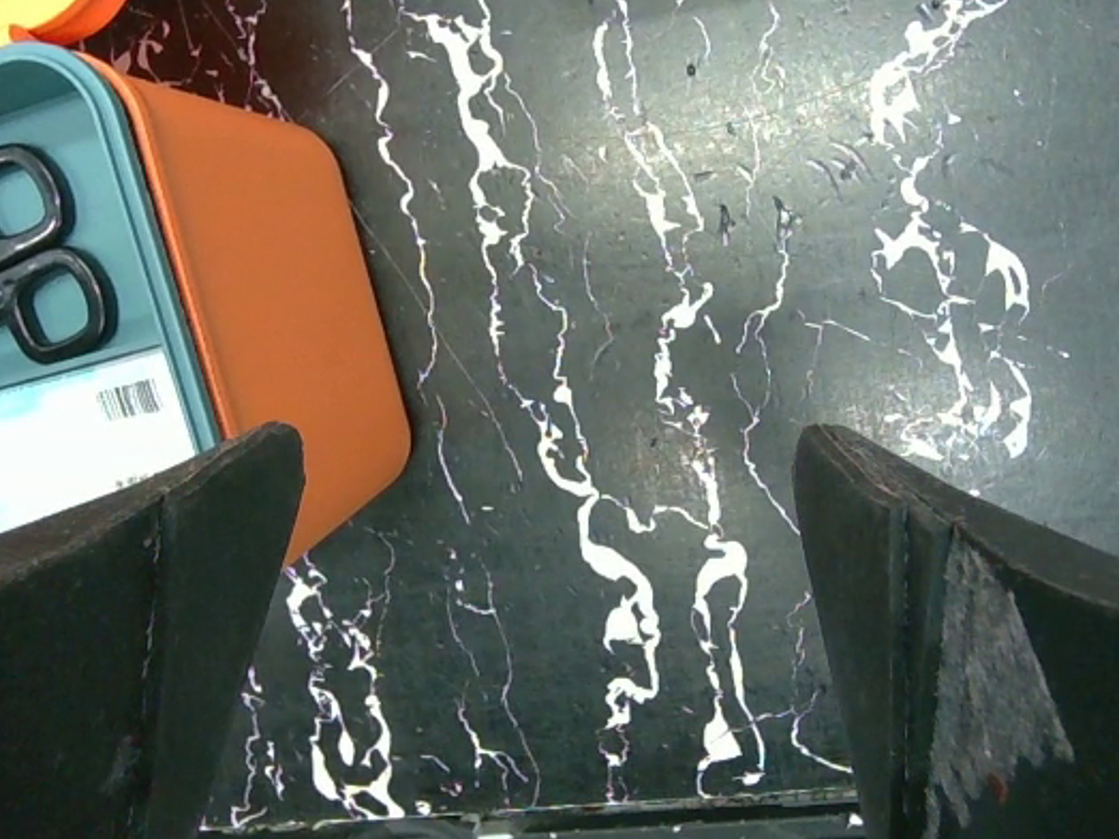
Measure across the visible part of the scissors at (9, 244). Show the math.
True size: about 5.2 cm
Endpoints: (9, 146), (9, 330)
Size in pixels = 330 - 146 = 184 px
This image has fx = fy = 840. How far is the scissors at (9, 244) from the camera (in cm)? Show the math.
Depth = focal length * true size / size in pixels = 840 * 5.2 / 184 = 23.7 cm
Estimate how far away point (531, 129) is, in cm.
32.0
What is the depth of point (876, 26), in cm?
29.6
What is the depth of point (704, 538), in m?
0.331
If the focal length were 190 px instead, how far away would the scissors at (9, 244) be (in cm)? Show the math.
Depth = focal length * true size / size in pixels = 190 * 5.2 / 184 = 5.4 cm
